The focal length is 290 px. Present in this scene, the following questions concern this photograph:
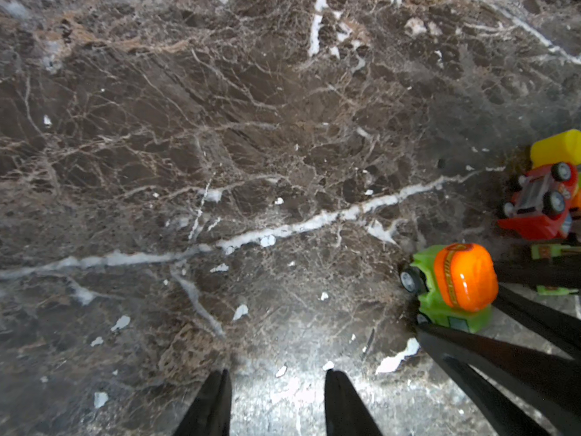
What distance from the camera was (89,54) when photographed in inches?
5.49

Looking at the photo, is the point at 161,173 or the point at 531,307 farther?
the point at 531,307

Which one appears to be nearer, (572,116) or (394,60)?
(394,60)

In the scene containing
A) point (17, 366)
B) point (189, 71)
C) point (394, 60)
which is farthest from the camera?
point (394, 60)

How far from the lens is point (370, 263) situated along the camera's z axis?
0.561 feet

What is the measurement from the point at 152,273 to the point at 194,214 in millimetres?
33

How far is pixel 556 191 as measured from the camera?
0.175 meters

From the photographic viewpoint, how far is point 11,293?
121 mm

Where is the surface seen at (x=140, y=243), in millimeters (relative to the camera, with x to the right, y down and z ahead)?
(-71, 11, 138)

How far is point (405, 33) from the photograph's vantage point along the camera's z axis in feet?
0.642

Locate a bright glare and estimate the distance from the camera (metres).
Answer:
(288, 394), 0.150 metres

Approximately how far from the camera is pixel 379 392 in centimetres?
16.4

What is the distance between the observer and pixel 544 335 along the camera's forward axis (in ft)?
0.535

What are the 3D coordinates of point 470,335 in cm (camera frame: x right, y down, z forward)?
(8.1, 4.9, 13.7)

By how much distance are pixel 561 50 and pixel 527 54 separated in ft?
0.121

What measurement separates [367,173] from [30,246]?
0.172 meters

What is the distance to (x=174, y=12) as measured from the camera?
153 millimetres

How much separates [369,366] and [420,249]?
0.070 m
